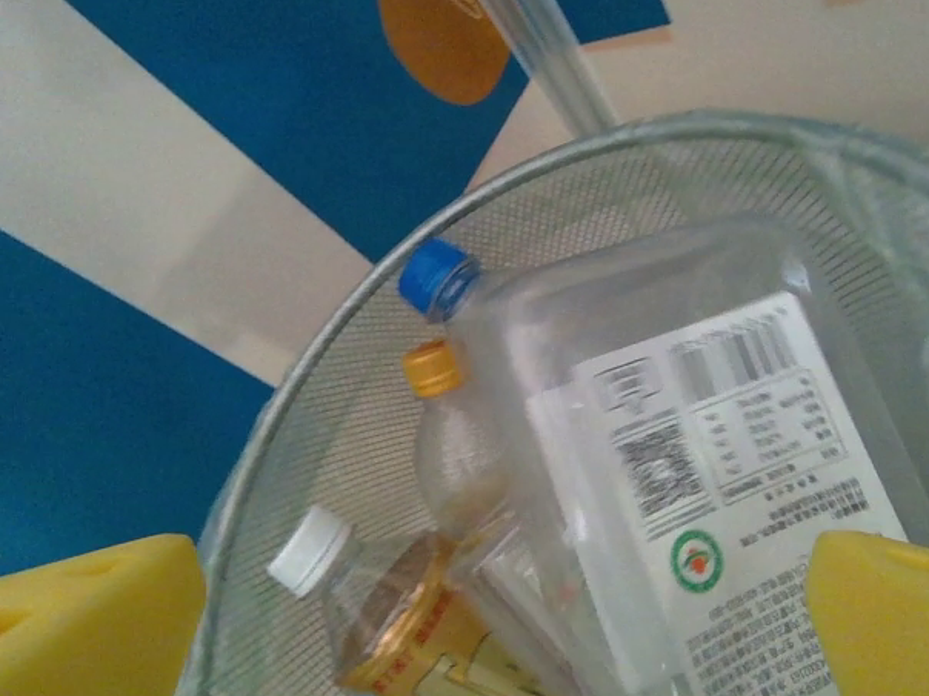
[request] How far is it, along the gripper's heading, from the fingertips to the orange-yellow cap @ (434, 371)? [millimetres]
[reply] 158
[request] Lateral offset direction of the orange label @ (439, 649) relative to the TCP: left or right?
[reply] left
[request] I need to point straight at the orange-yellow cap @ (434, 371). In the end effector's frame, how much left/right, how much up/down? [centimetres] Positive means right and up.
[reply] -2.8, -5.2
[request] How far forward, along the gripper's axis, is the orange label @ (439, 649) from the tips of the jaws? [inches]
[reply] 2.8
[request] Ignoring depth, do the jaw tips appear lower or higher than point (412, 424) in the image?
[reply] lower
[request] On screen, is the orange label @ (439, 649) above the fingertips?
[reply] no
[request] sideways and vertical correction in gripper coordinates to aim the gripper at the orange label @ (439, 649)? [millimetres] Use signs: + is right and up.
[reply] -21, -114
